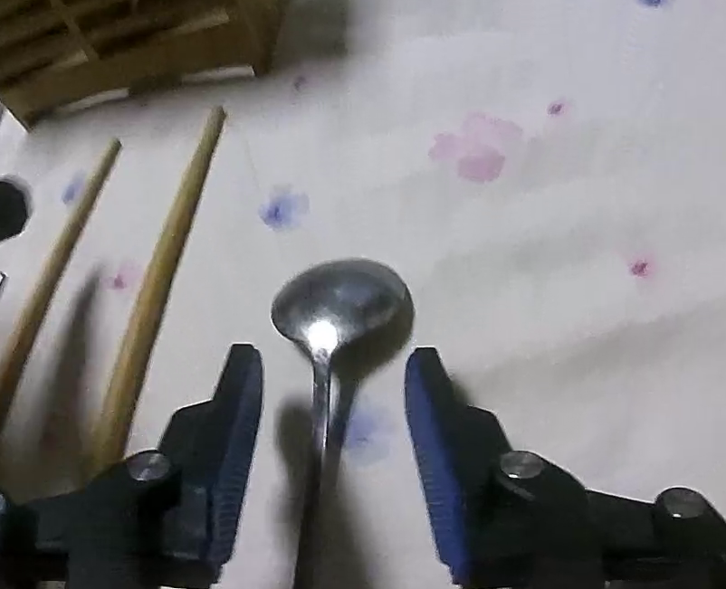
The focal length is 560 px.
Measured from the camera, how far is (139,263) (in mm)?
186

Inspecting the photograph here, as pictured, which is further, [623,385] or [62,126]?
[62,126]

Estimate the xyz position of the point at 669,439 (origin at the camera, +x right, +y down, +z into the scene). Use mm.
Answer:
(75, 38, 121)

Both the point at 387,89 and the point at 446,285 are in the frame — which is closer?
the point at 446,285

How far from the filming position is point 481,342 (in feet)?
0.48

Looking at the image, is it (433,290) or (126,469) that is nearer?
(126,469)

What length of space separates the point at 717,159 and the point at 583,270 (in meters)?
0.07

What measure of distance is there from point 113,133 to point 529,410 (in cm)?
20.4

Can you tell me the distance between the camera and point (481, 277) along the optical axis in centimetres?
15.4

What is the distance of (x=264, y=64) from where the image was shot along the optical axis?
218mm

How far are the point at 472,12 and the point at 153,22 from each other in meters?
0.13

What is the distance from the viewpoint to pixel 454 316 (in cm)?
15.1

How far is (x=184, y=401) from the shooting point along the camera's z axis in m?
0.16

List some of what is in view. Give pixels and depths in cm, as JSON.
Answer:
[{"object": "metal spoon", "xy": [339, 308], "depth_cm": 14.7}, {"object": "table", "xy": [633, 158], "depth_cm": 16.0}]

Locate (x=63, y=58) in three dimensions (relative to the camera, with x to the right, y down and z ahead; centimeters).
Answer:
(-13.6, -10.4, 21.1)

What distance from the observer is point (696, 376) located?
0.13 m

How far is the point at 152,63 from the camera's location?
0.705 feet
